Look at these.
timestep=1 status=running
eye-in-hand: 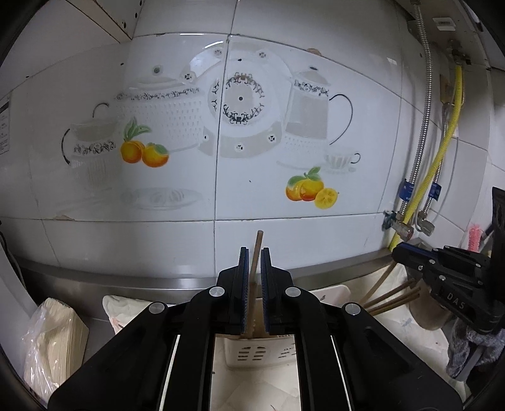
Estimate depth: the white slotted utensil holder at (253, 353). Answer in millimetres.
208 mm
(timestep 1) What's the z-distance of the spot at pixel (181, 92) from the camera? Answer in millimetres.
187 mm
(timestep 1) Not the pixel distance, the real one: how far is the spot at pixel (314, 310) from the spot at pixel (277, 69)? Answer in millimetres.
252 mm
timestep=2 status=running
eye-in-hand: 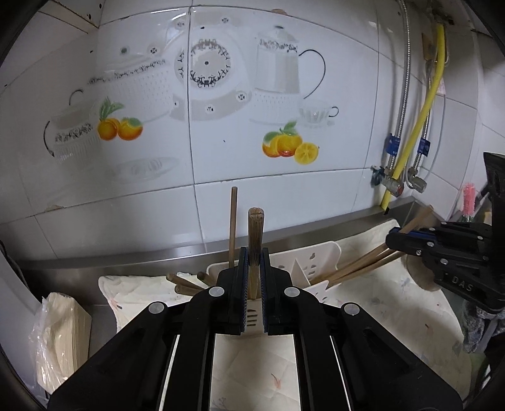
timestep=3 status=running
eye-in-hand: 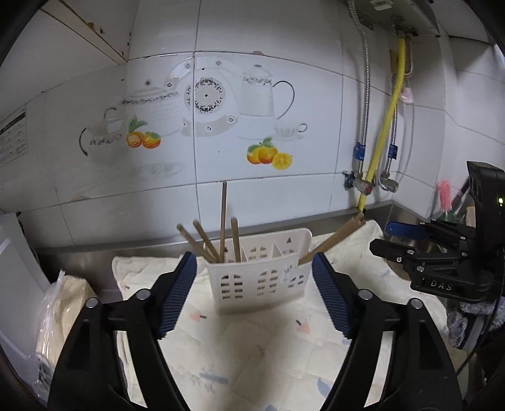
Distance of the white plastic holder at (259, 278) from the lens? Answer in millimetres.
308 mm
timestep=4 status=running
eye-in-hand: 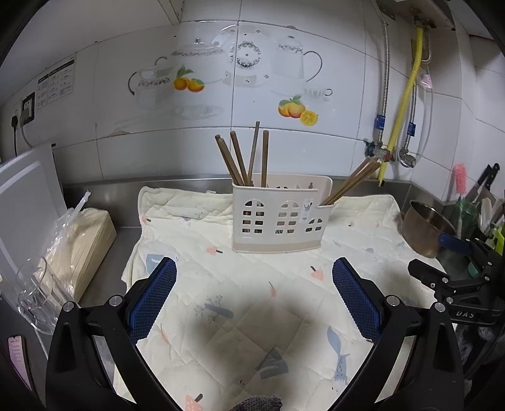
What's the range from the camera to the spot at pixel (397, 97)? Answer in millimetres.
400 mm
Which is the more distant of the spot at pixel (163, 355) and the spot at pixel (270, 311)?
the spot at pixel (270, 311)
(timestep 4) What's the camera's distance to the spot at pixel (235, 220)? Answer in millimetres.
347 mm
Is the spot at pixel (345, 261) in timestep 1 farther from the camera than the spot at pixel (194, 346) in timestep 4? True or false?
true
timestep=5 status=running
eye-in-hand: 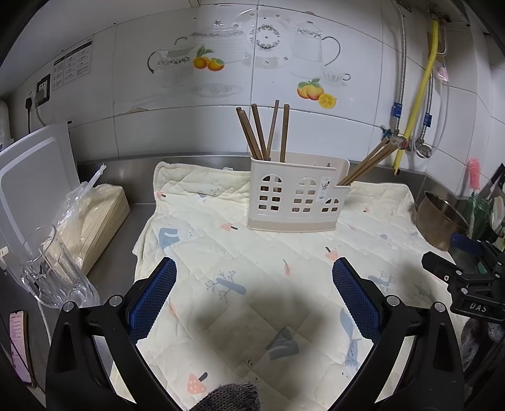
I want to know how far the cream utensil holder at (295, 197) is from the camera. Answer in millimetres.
341 mm
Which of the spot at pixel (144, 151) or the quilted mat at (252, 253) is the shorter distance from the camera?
the quilted mat at (252, 253)
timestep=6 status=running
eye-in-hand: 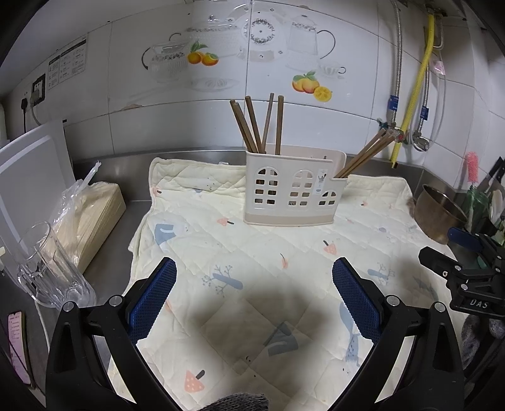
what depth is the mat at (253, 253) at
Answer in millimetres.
314 mm
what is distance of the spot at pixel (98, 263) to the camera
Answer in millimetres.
257 mm
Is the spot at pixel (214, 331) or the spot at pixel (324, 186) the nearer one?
the spot at pixel (214, 331)
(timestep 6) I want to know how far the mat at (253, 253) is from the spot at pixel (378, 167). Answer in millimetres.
436 mm
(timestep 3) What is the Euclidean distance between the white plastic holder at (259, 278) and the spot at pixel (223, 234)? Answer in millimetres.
97 mm
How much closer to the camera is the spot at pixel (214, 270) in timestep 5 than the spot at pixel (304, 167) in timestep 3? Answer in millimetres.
135 mm
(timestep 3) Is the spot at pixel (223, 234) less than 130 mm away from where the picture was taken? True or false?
false
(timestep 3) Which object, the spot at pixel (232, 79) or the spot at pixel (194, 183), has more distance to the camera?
the spot at pixel (194, 183)
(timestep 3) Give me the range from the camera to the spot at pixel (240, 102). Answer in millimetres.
321 mm
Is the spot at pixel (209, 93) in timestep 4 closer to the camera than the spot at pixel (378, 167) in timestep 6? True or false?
true
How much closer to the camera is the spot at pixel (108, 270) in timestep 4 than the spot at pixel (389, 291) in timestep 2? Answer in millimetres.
46 mm
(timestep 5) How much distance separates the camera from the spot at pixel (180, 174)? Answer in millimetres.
393 mm
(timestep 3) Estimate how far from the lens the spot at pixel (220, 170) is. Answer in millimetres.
364 mm
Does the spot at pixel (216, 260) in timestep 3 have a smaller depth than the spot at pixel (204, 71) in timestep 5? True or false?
true
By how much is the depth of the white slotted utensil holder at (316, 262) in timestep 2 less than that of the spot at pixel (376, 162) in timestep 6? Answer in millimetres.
167 mm
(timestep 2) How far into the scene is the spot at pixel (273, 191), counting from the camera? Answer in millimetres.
315 mm
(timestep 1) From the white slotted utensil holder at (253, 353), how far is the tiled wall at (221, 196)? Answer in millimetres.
221 mm
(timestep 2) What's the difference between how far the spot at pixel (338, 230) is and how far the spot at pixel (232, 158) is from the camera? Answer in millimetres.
129 mm
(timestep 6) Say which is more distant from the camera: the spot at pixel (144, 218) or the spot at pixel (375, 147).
the spot at pixel (144, 218)
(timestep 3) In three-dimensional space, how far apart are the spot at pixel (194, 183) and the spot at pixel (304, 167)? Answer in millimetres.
240 mm
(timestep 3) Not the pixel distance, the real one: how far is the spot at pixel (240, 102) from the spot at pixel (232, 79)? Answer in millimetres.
47 mm
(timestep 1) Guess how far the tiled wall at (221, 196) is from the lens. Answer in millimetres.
257 mm
